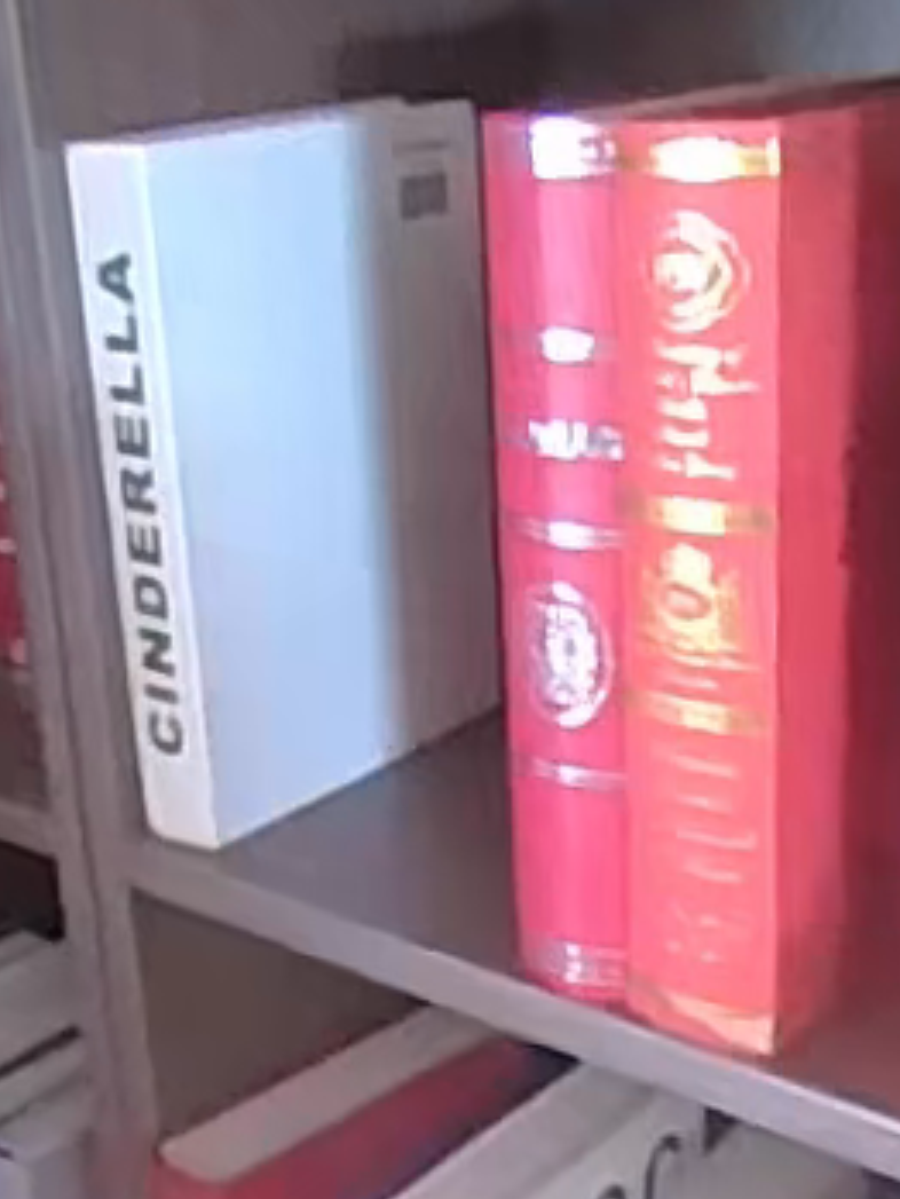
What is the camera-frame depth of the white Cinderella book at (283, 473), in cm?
74.5
